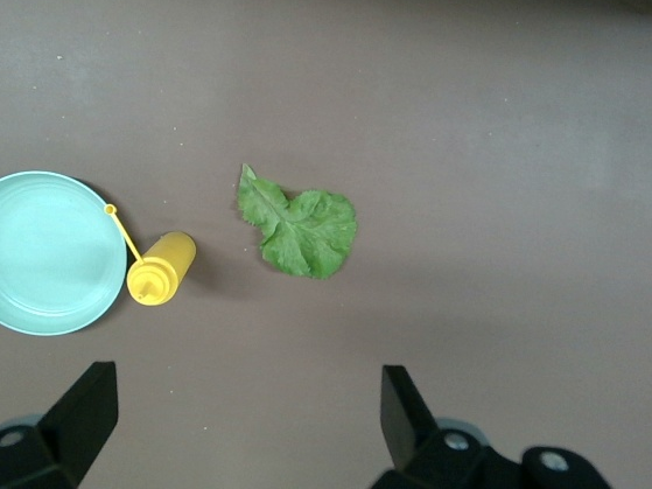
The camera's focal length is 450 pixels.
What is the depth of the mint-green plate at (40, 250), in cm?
53.0
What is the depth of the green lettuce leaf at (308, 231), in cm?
56.8
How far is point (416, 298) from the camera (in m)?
0.587
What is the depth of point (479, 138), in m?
0.564
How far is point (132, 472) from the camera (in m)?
0.598
